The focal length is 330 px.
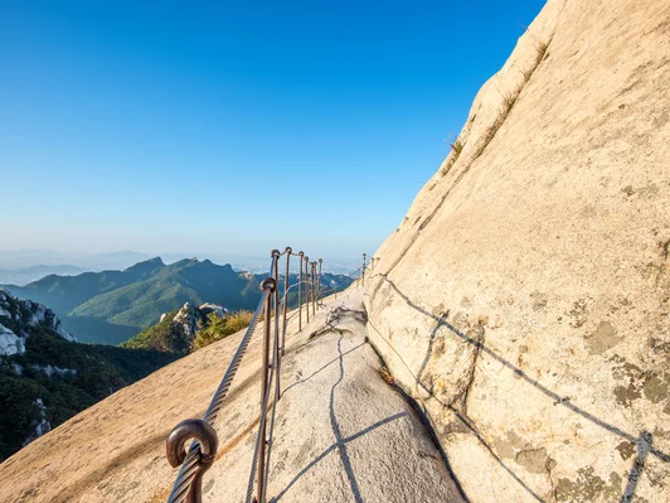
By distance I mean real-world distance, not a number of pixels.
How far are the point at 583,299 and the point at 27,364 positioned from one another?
6405cm

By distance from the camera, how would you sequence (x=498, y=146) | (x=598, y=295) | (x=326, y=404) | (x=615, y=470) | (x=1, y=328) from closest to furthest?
1. (x=615, y=470)
2. (x=598, y=295)
3. (x=326, y=404)
4. (x=498, y=146)
5. (x=1, y=328)

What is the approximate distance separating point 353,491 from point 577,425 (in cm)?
219

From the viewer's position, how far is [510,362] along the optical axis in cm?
346

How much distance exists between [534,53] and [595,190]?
21.5ft

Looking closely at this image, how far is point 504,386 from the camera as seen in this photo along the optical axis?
3439mm

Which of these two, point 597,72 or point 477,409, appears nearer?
point 477,409

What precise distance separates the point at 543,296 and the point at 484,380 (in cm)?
111

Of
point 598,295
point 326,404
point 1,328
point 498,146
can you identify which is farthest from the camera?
point 1,328

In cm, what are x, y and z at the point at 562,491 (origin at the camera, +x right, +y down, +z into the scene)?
(196, 206, 281)

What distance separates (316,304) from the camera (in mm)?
12371

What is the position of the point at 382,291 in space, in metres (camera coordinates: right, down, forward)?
(0.91, 0.77, 6.28)

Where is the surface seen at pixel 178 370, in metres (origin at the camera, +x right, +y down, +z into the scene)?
(-4.65, 3.53, 9.92)

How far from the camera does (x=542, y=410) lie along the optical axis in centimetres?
309

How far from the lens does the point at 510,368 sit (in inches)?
136

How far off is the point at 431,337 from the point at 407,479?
1646 mm

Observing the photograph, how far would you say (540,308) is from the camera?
3.45 m

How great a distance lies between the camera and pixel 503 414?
3365mm

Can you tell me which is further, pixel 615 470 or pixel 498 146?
pixel 498 146

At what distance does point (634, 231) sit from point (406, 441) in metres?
3.30

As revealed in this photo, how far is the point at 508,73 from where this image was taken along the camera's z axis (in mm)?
8855

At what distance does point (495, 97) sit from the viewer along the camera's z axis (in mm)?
8876

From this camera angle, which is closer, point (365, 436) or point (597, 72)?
point (365, 436)
